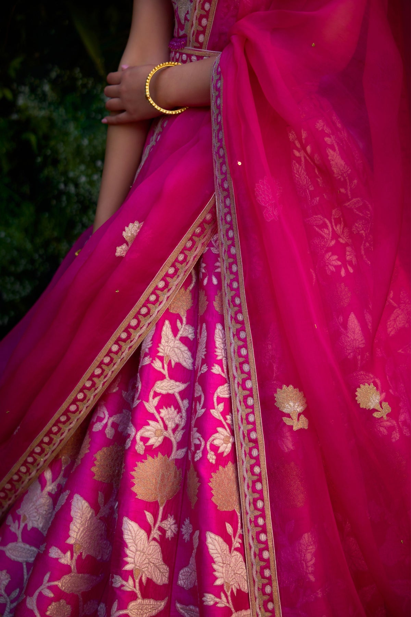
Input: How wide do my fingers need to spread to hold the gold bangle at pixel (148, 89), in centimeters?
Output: 6.5
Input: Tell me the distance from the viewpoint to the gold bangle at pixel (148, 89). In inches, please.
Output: 34.7
